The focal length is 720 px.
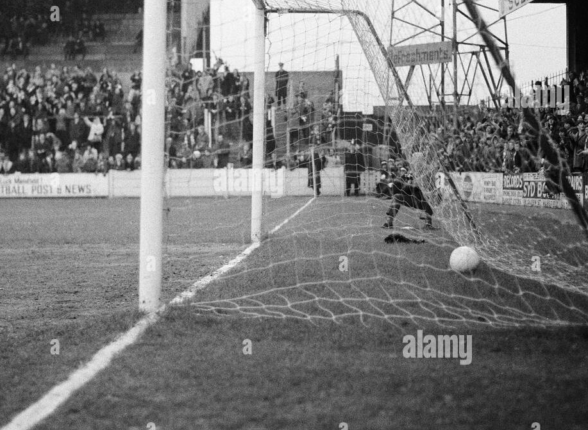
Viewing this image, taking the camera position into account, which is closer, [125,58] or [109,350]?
[109,350]

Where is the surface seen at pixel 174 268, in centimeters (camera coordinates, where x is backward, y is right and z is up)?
(-754, -125, -57)

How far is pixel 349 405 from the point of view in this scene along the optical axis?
315cm

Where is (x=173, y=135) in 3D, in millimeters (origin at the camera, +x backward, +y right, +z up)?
(-7195, -1207, 796)

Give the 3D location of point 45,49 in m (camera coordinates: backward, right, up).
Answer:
(-34.78, -12.15, 8.11)

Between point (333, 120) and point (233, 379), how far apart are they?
321 inches

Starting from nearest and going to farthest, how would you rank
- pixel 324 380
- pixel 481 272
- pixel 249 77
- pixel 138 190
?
pixel 324 380, pixel 481 272, pixel 249 77, pixel 138 190

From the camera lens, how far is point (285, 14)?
1011 cm

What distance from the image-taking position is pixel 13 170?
2727 centimetres

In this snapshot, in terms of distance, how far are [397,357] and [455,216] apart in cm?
542

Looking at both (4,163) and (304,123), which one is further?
(4,163)

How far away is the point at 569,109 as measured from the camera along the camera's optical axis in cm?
1969

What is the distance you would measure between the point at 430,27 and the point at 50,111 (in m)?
22.8

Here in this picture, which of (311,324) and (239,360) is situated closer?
(239,360)

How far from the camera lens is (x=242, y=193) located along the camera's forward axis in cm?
2479

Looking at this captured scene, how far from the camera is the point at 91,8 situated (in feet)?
117

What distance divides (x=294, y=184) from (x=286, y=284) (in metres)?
16.6

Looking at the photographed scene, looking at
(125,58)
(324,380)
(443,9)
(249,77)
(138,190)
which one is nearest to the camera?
(324,380)

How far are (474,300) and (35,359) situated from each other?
312cm

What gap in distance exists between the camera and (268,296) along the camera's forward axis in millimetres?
5534

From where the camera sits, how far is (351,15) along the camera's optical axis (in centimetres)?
949

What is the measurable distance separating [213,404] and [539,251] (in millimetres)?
6077

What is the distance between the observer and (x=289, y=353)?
4019mm
